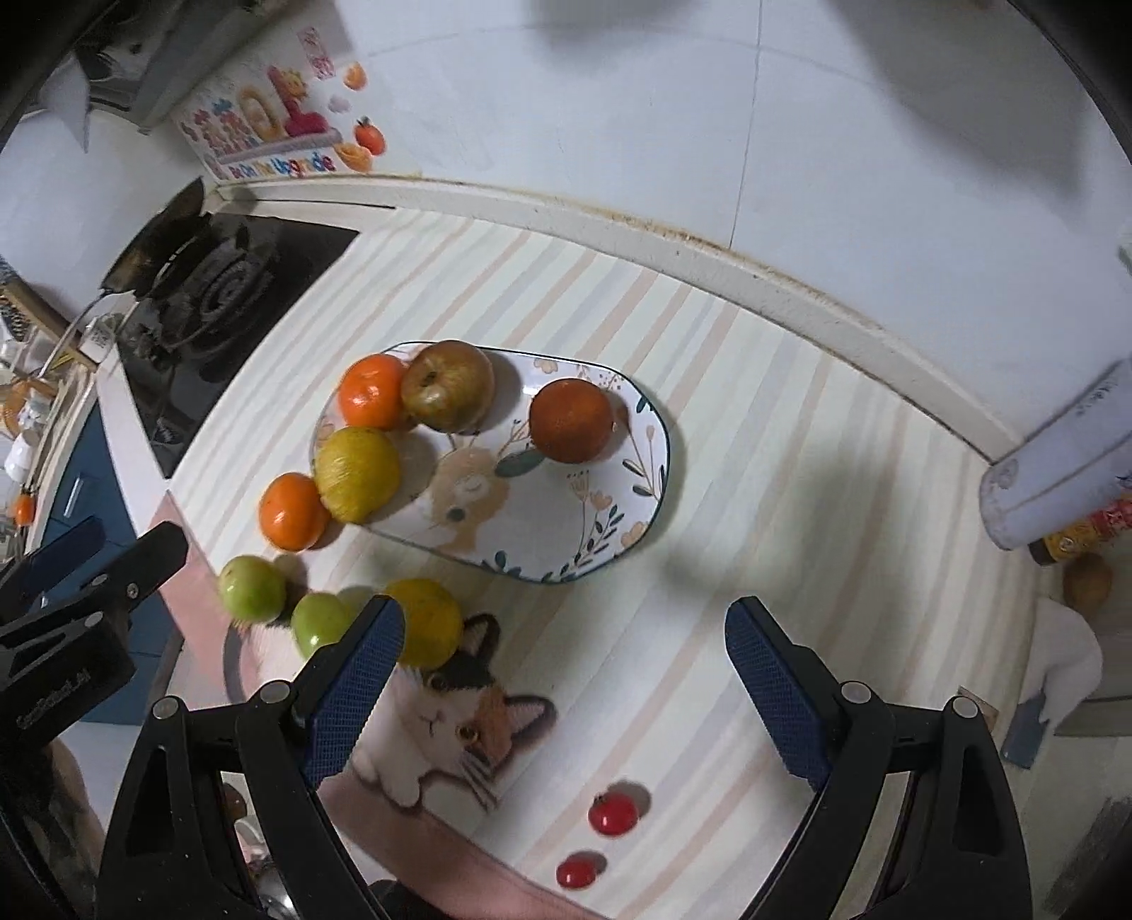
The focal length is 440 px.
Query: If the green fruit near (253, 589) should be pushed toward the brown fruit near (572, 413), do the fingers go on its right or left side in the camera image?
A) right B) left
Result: B
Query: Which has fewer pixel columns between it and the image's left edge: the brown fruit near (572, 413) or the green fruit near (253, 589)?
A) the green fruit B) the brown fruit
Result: A
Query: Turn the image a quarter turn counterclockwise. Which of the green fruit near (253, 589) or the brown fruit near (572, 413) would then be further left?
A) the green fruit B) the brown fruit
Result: B
